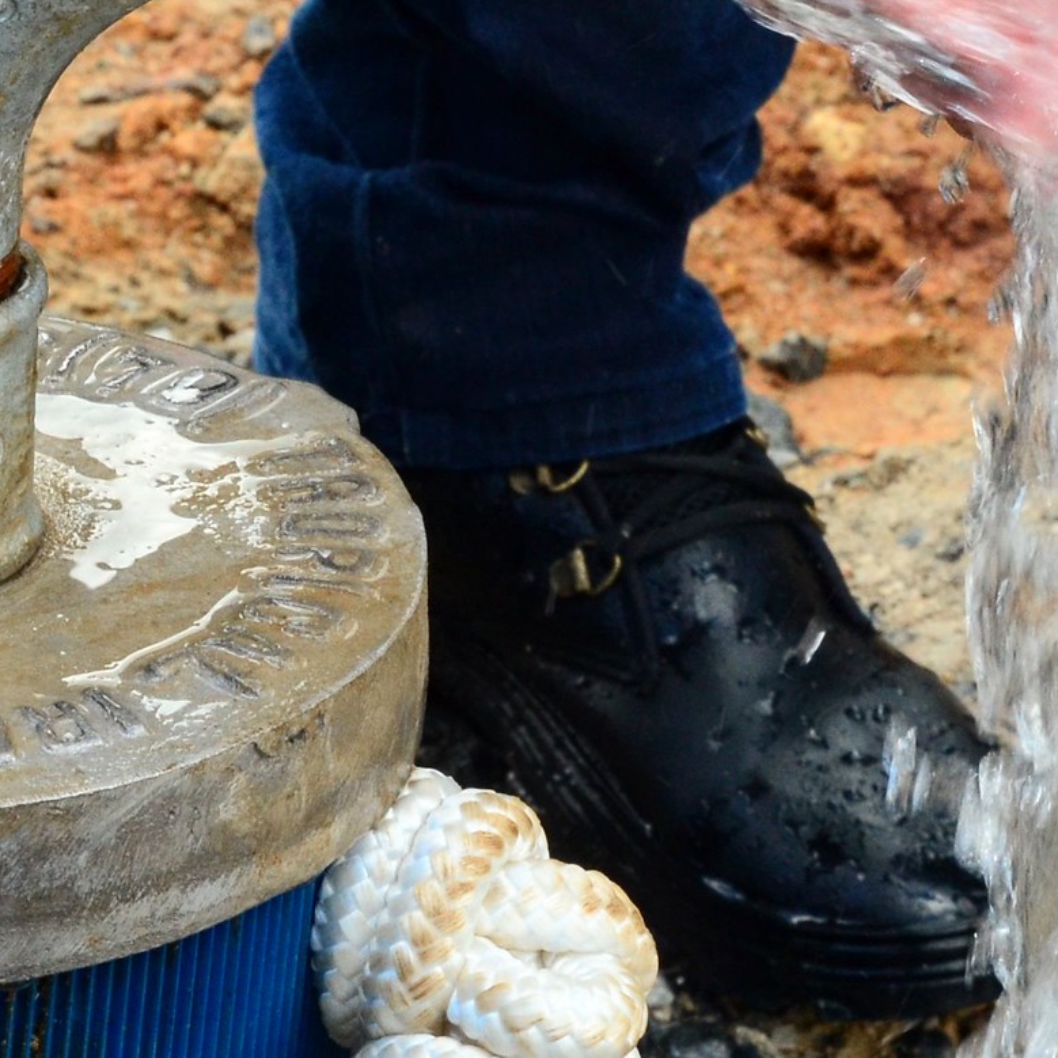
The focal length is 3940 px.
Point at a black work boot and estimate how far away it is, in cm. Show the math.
Position in the image: (708, 720)
Opposite edges: (480, 474), (969, 1004)
Span in the image = sqrt((969 - 480)^2 + (1004 - 474)^2) = 721 px
True span: about 21.9 cm
Distance = focal length * true span / span in the image = 3940 * 21.9 / 721 = 119.7 cm
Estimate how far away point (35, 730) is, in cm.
81.7
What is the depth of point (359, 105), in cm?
122.4
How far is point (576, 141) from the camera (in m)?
1.222
